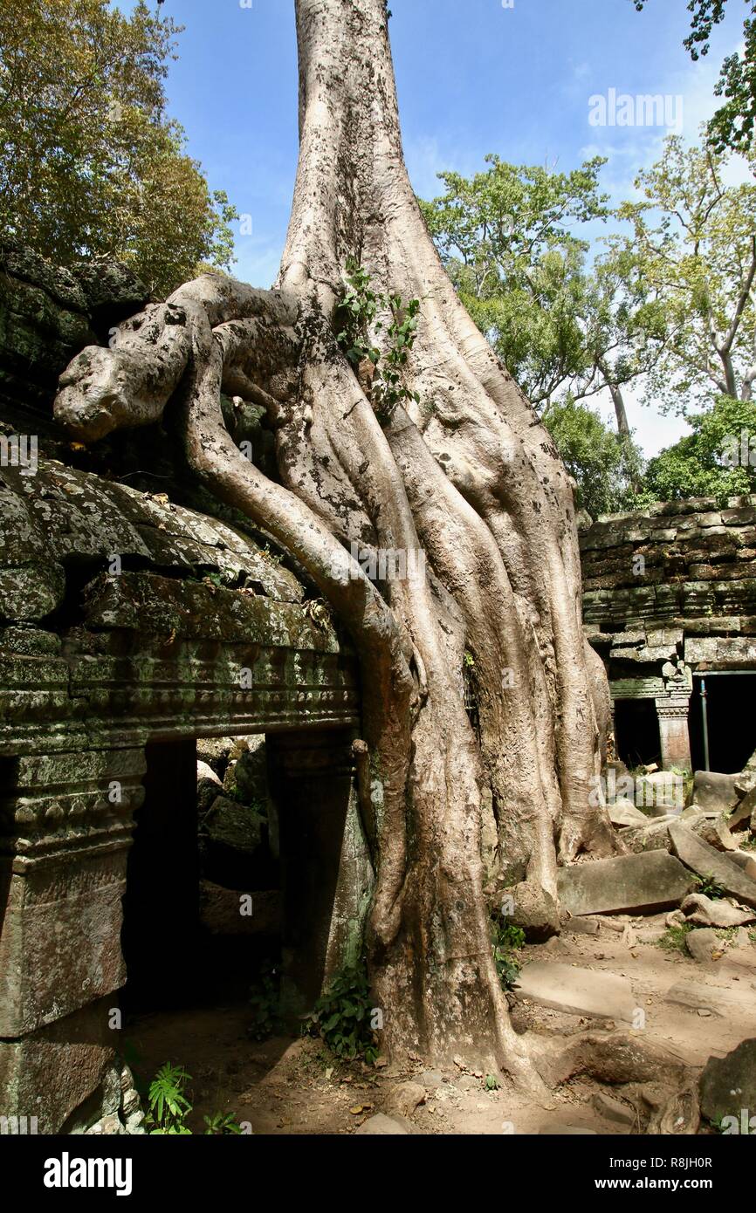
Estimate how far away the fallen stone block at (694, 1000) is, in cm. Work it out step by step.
Endpoints: (664, 996), (728, 1009)
True size ~ 33.9 cm
Size in the image = sqrt((728 - 664)**2 + (1009 - 996)**2) = 65 px
Focal length ~ 780 px
Depth = focal length * true size / size in the image = 780 * 33.9 / 65 = 406.8 cm
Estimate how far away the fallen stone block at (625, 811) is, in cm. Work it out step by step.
Endpoints: (608, 816), (646, 816)
True size ~ 31.1 cm
Size in the image = 646 - 608 = 38 px
Depth = focal length * true size / size in the image = 780 * 31.1 / 38 = 638.4 cm
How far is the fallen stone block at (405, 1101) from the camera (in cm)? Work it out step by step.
Endpoints: (387, 1099), (426, 1099)
True size ~ 15.6 cm
Size in the image = 426 - 387 = 39 px
Depth = focal length * true size / size in the image = 780 * 15.6 / 39 = 312.0 cm
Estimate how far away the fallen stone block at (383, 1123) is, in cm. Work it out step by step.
Endpoints: (355, 1130), (411, 1130)
True size ~ 20.9 cm
Size in the image = 411 - 355 = 56 px
Depth = focal length * true size / size in the image = 780 * 20.9 / 56 = 291.1 cm
